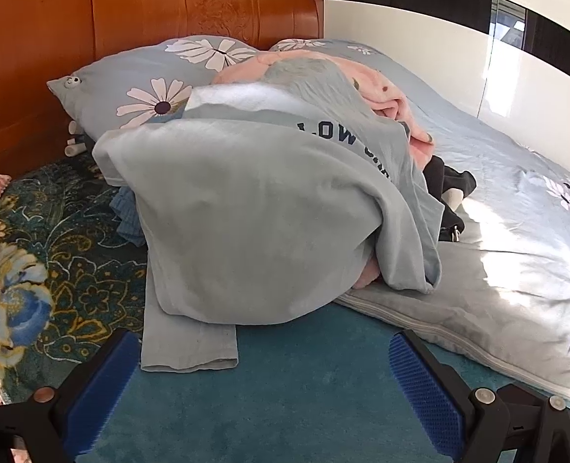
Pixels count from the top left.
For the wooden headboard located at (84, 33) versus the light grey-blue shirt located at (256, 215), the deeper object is the wooden headboard.
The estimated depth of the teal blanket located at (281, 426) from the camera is 7.5 inches.
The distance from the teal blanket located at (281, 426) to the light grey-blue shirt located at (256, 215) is 6.3 inches.
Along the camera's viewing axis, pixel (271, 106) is 8.6 inches out.
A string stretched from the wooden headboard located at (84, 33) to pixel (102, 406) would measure 28.0 inches.
